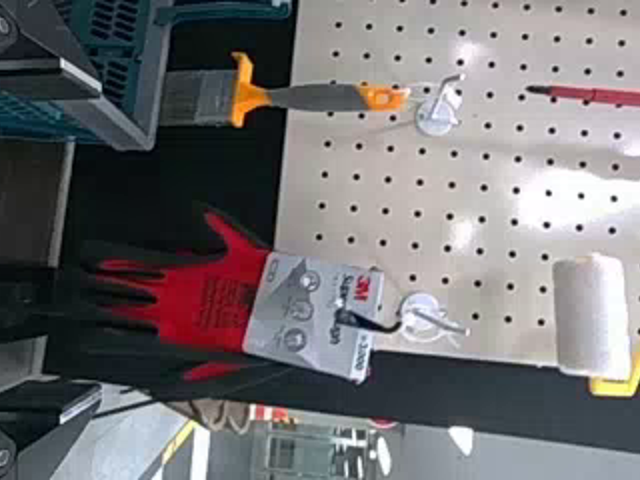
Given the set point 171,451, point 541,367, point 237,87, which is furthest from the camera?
point 171,451

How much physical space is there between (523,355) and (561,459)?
7.519 ft

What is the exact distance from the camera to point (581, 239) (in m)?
0.395

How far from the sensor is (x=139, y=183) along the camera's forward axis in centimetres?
46.8

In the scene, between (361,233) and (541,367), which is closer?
(361,233)

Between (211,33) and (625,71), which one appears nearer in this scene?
(625,71)

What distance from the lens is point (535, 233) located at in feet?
1.298

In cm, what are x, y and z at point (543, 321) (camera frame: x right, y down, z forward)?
(19.8, 7.2, 39.3)

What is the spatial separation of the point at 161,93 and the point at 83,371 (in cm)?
32.6

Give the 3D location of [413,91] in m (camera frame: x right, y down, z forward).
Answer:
(0.086, -0.138, 0.405)

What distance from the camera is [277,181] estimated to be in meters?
0.431

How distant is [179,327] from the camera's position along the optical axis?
308mm

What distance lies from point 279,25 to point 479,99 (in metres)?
0.215

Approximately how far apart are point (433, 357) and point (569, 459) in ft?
7.536

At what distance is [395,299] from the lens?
393 mm

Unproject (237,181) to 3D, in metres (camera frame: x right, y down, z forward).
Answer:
(-0.085, -0.060, 0.440)

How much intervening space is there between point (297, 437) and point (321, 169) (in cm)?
244.9

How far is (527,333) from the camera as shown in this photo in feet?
1.282

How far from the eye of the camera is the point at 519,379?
1.421ft

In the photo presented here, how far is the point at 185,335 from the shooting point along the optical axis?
1.004 feet

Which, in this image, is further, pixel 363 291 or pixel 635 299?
pixel 635 299

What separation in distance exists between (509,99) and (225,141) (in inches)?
10.88

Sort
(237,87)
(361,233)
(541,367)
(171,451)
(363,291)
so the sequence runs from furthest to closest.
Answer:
(171,451) → (541,367) → (361,233) → (237,87) → (363,291)
